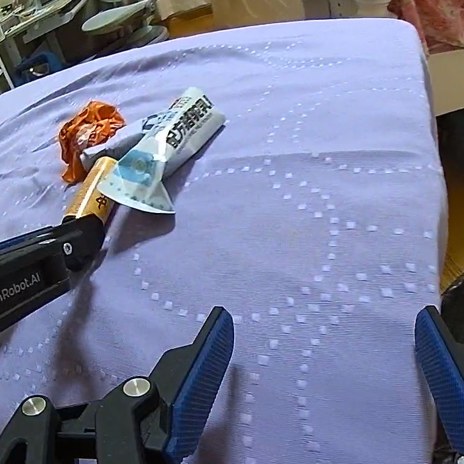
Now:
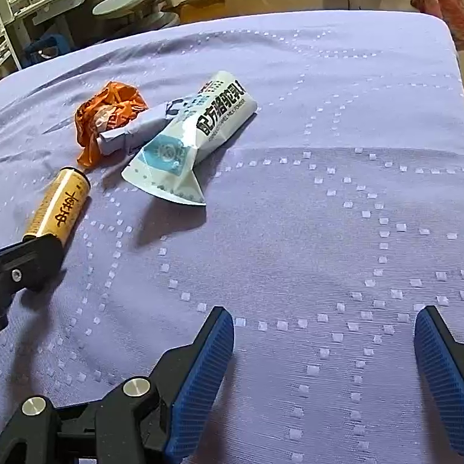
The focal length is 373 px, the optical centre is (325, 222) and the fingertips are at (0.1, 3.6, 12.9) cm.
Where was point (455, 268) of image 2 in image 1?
[400, 261]
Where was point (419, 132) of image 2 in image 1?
[376, 134]
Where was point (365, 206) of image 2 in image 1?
[318, 207]
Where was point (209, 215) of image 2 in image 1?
[177, 222]
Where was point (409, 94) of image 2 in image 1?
[369, 98]
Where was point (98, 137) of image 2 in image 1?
[80, 154]
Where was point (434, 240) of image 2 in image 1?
[381, 236]
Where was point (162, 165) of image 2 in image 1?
[134, 178]
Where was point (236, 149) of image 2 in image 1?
[204, 160]
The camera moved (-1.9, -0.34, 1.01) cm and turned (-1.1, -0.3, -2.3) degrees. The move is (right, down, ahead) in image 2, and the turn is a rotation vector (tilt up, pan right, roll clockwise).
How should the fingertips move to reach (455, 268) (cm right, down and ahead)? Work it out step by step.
Same point in image 1: (400, 261)
Lens distortion: too large to triangulate
Depth ≈ 13.5 cm
Right of the camera ≈ 4.9 cm
Down from the camera ≈ 1.7 cm
From the fingertips = (right, down, depth) − fingertips = (4.9, 1.7, 13.5) − (0.1, 3.6, 12.9) = (4.8, -1.9, 0.6) cm
Is that point where the fingertips would close? maybe
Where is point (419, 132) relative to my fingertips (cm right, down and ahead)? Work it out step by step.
Same point in image 1: (376, 134)
Lens distortion: too large to triangulate
Depth ≈ 19.1 cm
Right of the camera ≈ 5.0 cm
Down from the camera ≈ -4.8 cm
From the fingertips = (right, down, depth) − fingertips = (5.0, -4.8, 19.1) − (0.1, 3.6, 12.9) = (4.9, -8.4, 6.2) cm
Is that point where the fingertips would close? no
